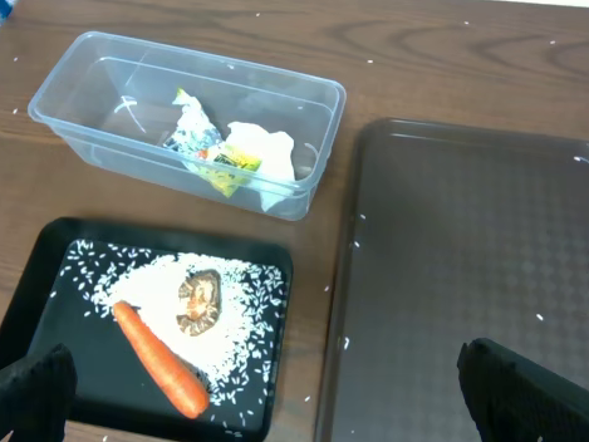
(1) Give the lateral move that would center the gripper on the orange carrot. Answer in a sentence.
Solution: Relative to the jaws, the side-to-side position of the orange carrot is 8.1cm left.
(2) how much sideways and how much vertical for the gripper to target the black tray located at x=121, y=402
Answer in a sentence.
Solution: To aim the arm at the black tray located at x=121, y=402, jog it 13.9cm left and 25.3cm down.
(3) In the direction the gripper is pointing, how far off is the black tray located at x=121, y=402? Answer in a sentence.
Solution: Looking down the gripper's axis, the fingertips are behind the black tray located at x=121, y=402 by 19.7cm.
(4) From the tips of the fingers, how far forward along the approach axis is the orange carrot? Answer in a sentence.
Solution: Moving straight along its axis, the tool tip reaches the level of the orange carrot after 19.4cm.
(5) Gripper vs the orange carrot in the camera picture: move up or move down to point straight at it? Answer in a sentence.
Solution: In the camera picture, the jaws need to travel toward the orange carrot by going down.
